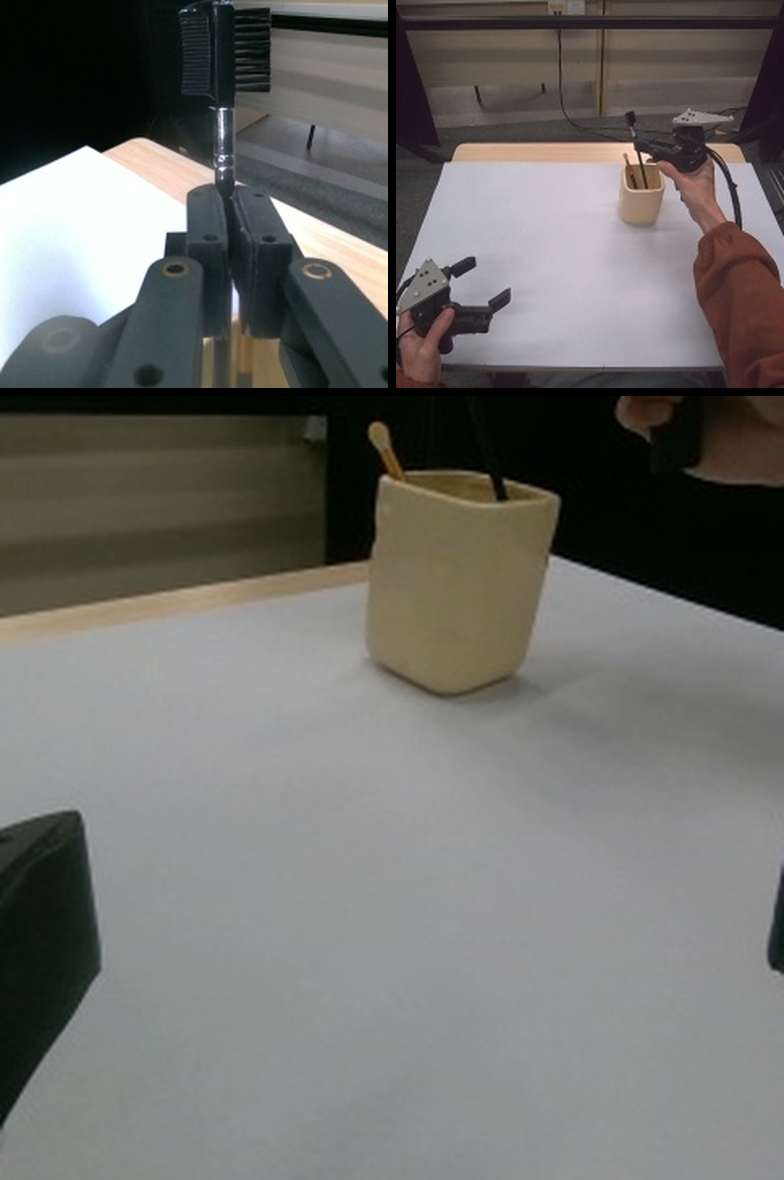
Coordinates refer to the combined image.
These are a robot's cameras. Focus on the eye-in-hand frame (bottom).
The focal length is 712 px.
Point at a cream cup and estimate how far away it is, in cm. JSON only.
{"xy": [455, 580], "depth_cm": 37.5}
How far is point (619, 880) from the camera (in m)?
0.288
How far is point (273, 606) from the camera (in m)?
0.522
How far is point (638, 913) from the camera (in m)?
0.272
